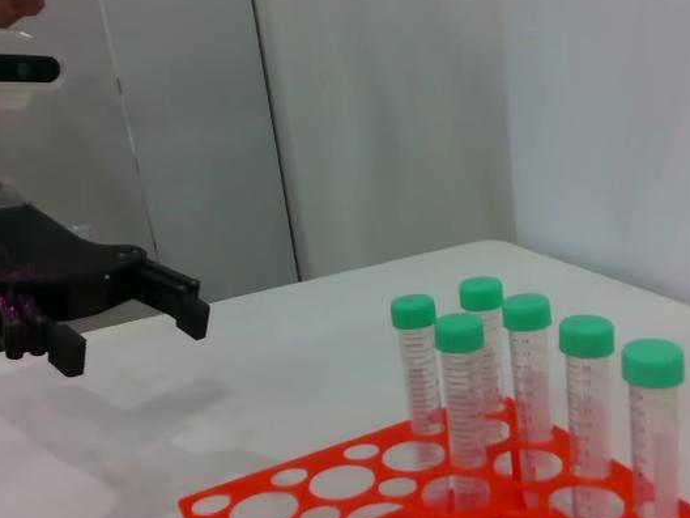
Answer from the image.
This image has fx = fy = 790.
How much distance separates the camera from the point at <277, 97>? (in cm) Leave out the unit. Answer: 178.9
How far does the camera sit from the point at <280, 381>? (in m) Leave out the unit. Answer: 0.612
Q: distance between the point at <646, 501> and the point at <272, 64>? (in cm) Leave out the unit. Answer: 158.3
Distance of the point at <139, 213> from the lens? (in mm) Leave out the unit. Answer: 1911
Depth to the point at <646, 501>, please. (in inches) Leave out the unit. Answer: 11.9
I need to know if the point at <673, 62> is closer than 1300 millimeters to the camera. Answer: yes
